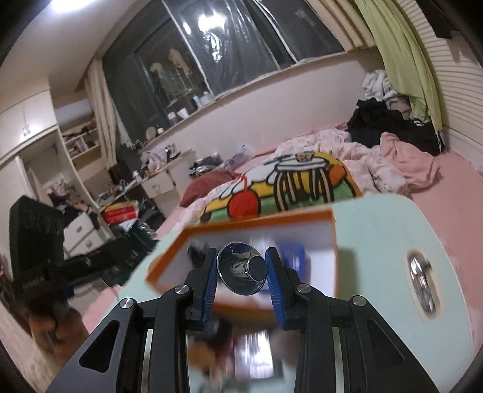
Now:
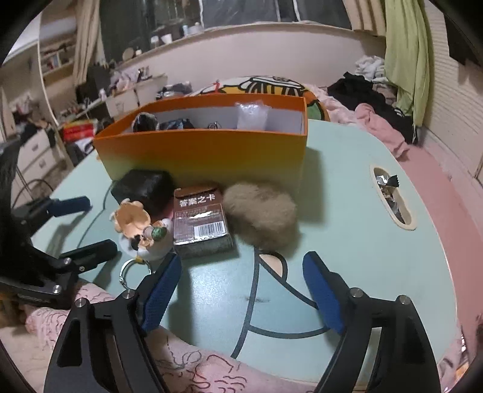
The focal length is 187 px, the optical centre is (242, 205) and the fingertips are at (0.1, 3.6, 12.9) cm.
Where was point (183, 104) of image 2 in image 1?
[221, 228]
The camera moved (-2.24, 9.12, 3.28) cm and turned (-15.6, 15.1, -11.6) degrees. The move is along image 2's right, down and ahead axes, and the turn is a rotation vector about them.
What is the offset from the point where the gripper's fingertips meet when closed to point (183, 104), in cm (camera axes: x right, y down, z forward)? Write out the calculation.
Match in image 1: (221, 228)
Lens distortion: too large to triangulate
Depth by eye ≈ 22.0 cm
Right of the camera ≈ -8.1 cm
Down from the camera ≈ -13.8 cm
Offset = (right, down, depth) - fingertips = (-8.1, -13.8, 22.0) - (0.1, 3.6, 12.9) = (-8.2, -17.4, 9.1) cm
Would closing now pinch that exact spot? no
